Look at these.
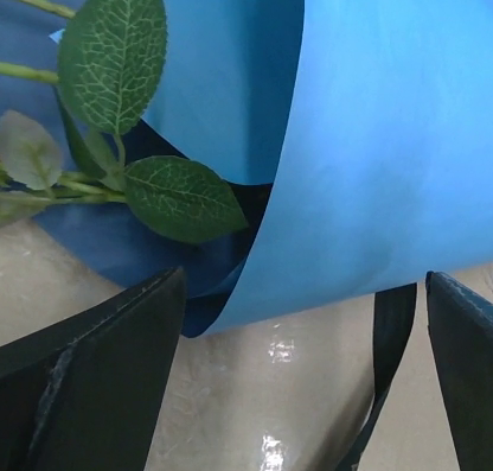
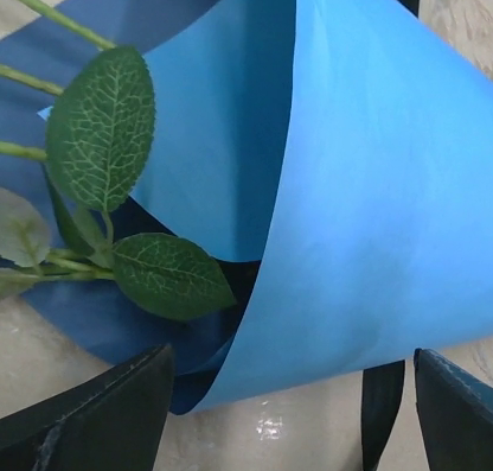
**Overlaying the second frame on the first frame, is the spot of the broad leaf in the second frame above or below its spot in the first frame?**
Below.

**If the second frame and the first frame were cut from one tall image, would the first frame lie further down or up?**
Down.

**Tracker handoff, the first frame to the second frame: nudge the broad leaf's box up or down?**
Down.

